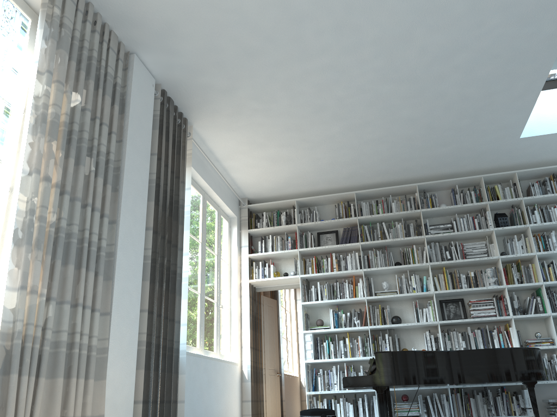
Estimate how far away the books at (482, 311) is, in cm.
598.0
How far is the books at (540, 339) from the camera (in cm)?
567.5
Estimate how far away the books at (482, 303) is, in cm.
602.0
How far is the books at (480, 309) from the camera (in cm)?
598.7
